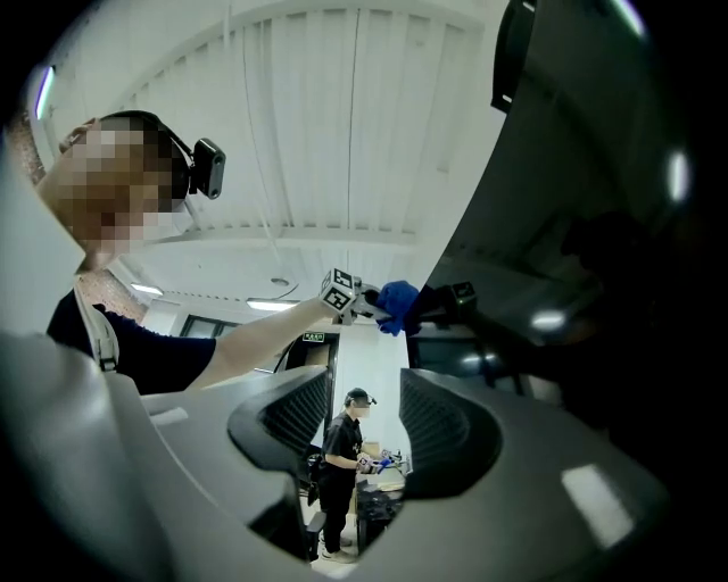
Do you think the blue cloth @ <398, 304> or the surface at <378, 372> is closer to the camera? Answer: I'd say the blue cloth @ <398, 304>.
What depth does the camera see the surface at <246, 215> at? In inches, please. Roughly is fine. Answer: I'd say 57 in.
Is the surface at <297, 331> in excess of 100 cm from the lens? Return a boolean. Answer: false
